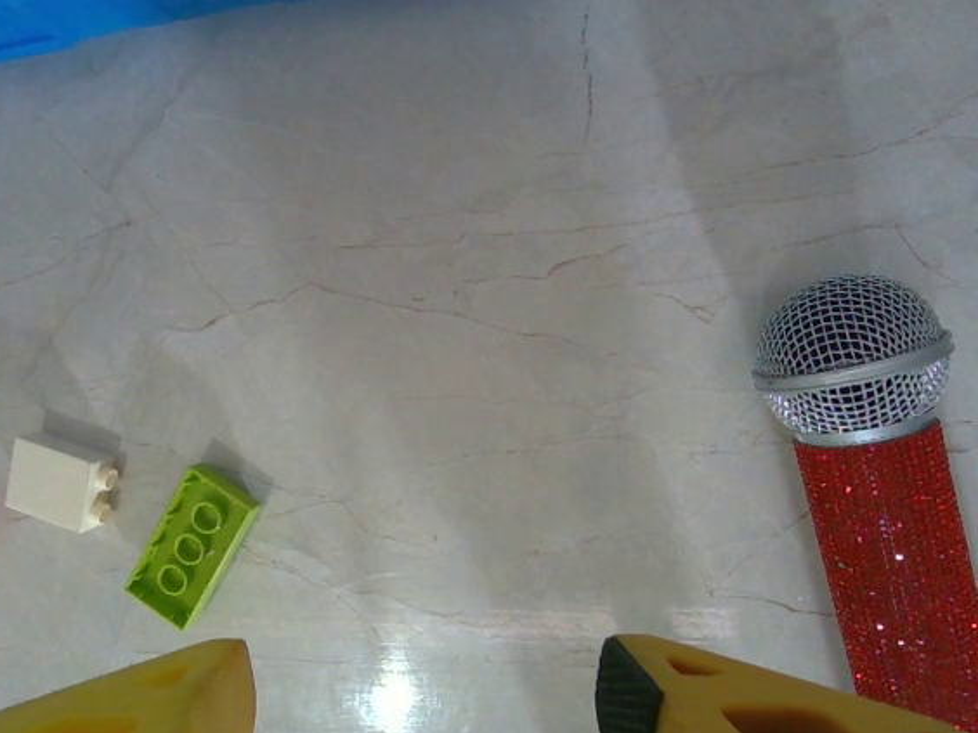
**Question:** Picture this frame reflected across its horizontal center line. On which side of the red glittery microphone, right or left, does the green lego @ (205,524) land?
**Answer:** left

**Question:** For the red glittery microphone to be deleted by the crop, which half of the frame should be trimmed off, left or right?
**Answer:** right

